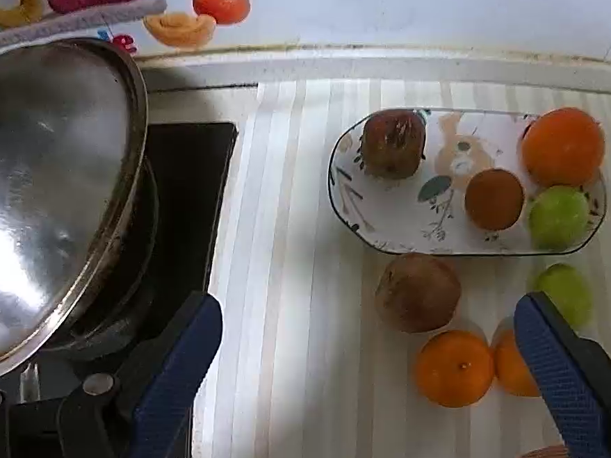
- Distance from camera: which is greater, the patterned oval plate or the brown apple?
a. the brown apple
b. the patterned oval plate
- b.
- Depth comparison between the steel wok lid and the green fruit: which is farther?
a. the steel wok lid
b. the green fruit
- b.
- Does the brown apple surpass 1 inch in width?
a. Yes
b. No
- a.
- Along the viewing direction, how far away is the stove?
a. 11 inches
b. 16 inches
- b.
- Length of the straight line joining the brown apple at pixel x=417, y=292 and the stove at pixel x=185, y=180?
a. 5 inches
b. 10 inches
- b.
